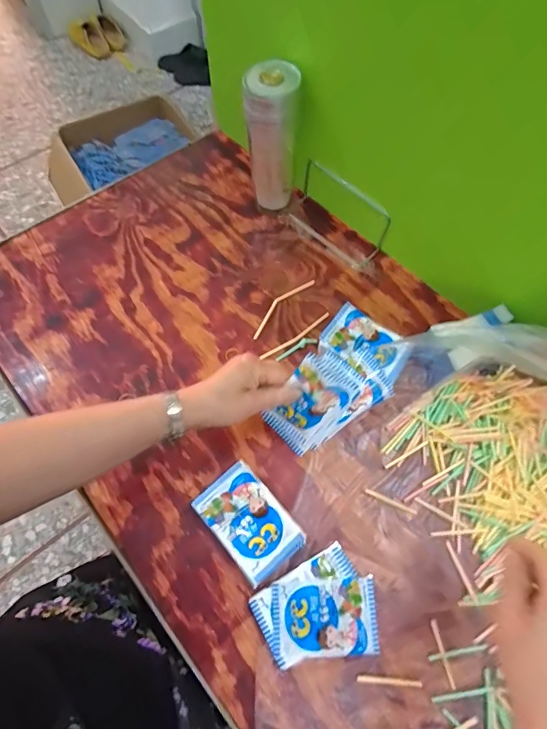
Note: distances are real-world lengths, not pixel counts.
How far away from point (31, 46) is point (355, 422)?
6.568 feet

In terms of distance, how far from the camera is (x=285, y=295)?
0.588m

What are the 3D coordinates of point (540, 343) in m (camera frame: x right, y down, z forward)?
(0.273, -0.022, 0.427)

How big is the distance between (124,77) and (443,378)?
1.734 meters

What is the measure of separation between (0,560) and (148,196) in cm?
92.3

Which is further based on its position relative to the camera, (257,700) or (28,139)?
(28,139)

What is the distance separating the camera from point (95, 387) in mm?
514

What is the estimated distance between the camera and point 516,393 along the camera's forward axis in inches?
19.56

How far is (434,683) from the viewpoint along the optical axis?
1.340 ft

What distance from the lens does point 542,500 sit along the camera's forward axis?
470mm

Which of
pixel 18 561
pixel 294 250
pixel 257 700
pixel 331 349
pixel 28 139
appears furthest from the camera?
pixel 28 139

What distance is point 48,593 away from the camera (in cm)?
47.1

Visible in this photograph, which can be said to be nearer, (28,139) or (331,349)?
(331,349)

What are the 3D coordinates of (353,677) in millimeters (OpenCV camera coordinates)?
(78, 306, 408)

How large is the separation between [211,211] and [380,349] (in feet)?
1.104

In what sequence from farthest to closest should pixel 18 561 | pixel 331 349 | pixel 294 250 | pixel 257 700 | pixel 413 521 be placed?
pixel 18 561 > pixel 294 250 > pixel 331 349 > pixel 413 521 > pixel 257 700

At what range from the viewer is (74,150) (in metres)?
1.003

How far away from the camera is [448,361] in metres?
0.491

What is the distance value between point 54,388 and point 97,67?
1.599 metres

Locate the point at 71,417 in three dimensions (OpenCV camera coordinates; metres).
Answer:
(-0.182, 0.048, 0.377)

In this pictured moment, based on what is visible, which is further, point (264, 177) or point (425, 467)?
point (264, 177)

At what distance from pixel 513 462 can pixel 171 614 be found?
414 mm

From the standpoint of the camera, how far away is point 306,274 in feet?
1.985
